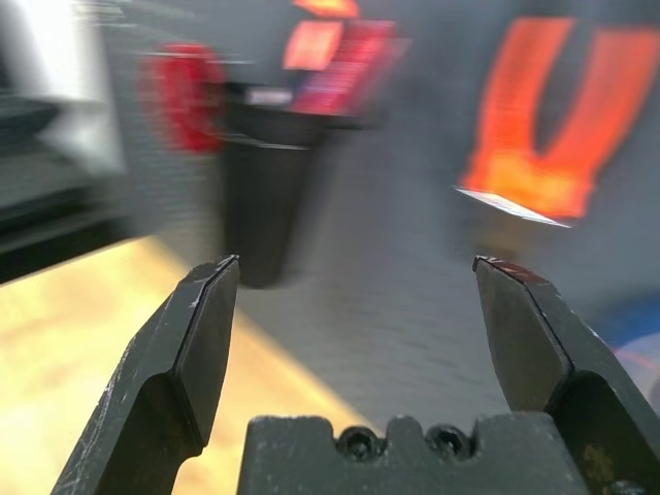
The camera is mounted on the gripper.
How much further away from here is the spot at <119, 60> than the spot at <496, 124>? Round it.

29 cm

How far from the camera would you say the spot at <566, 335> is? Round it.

8 cm

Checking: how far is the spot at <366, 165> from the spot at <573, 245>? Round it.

14 cm

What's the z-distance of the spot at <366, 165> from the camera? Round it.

29 cm

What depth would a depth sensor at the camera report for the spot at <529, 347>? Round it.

9 cm

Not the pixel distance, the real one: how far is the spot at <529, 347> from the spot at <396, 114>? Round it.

20 cm

